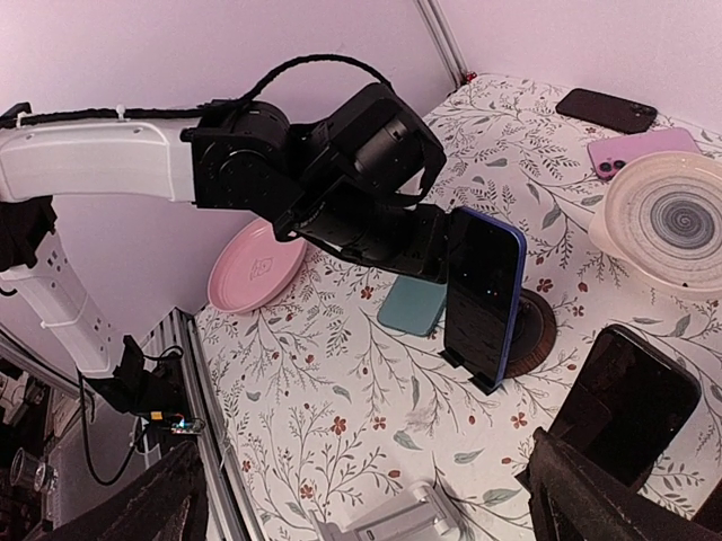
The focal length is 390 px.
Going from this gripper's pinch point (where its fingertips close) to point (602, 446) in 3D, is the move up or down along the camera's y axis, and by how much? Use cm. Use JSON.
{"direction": "down", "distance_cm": 5.6}

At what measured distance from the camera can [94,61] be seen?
0.413 metres

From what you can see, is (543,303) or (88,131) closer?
(88,131)

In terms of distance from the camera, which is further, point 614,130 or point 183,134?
point 614,130

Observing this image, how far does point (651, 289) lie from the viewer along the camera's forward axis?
0.287 meters

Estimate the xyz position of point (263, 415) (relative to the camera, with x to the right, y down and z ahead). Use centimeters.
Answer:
(-11.8, 17.5, 42.3)

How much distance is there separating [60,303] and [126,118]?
0.740 feet

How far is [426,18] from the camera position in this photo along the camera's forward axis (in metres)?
0.622

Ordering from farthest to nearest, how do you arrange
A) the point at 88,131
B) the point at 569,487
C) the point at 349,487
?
the point at 349,487, the point at 88,131, the point at 569,487

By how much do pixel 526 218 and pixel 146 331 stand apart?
0.693 m

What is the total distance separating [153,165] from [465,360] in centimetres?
29.3

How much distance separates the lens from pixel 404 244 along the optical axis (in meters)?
0.338

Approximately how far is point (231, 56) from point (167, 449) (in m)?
0.592

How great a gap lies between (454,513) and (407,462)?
6.5 centimetres

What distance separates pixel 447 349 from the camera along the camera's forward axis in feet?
1.140

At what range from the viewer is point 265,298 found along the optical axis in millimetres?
516

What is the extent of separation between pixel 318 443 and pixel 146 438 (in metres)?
0.334

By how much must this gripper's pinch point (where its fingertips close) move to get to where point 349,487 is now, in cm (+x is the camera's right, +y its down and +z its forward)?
(-1.4, 15.4, 22.8)

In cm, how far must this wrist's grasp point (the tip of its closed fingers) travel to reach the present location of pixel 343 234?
21.6

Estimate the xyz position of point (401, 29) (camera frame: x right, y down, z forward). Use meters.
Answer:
(0.071, -0.444, 0.620)

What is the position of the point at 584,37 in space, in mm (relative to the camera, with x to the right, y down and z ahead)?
(314, -326, 412)

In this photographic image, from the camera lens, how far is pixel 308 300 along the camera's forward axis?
50.7cm

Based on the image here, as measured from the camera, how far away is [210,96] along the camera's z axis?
0.533 m

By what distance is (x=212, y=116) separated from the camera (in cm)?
23.5

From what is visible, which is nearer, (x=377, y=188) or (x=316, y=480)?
(x=377, y=188)

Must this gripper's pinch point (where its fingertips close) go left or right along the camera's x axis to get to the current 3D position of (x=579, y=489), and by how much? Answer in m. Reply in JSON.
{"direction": "right", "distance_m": 0.047}

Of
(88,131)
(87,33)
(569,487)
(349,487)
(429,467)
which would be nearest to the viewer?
(569,487)
